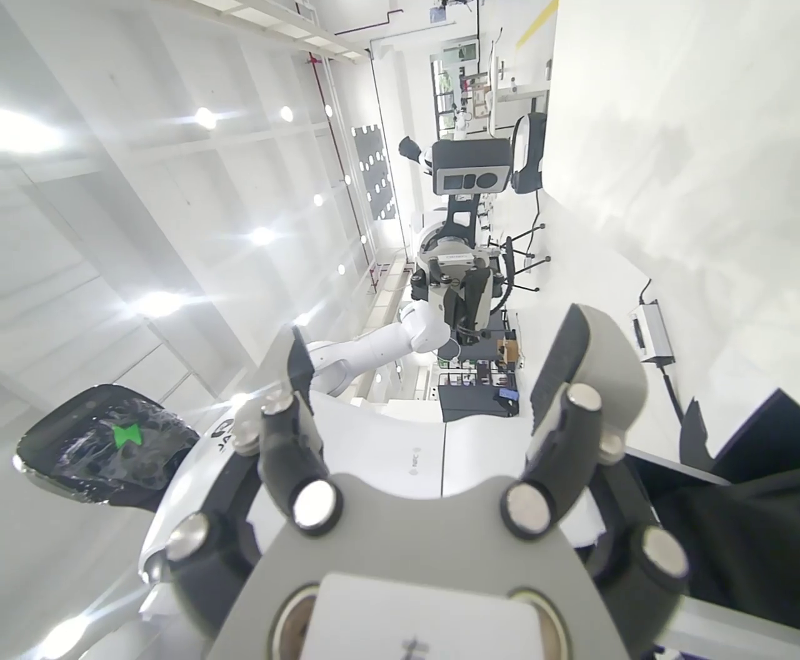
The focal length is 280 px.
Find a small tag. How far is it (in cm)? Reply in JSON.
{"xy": [362, 617], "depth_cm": 4.4}
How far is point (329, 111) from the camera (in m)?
6.616
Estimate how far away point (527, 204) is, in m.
3.378
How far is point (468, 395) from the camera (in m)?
4.924
